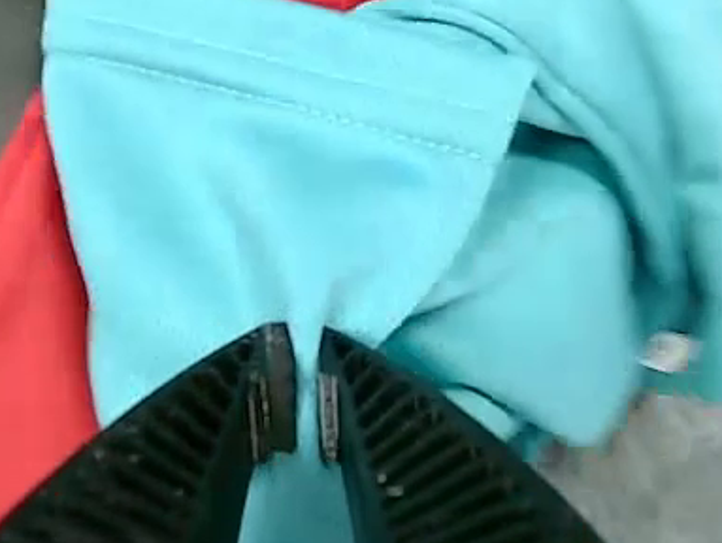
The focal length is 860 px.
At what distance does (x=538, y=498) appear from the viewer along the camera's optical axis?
9.4 centimetres

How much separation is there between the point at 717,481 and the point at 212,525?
0.191 metres

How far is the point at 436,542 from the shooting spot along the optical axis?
0.088 metres

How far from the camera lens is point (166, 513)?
0.092 meters

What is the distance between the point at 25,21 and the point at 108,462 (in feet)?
0.496

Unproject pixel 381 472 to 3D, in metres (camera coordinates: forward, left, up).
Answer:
(0.099, -0.002, -0.023)

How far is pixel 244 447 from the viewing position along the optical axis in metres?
0.116

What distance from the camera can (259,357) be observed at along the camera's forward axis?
0.124 meters

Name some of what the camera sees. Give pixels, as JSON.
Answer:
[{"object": "teal shirt", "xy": [321, 185]}]

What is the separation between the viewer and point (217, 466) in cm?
10.1

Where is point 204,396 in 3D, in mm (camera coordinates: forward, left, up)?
(113, 20, -16)

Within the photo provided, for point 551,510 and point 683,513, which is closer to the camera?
point 551,510

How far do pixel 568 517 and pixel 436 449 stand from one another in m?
0.017

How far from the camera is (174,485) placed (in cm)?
9.7

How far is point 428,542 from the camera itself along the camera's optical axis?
0.088m

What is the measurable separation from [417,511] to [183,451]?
0.093 feet

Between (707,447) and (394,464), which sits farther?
(707,447)
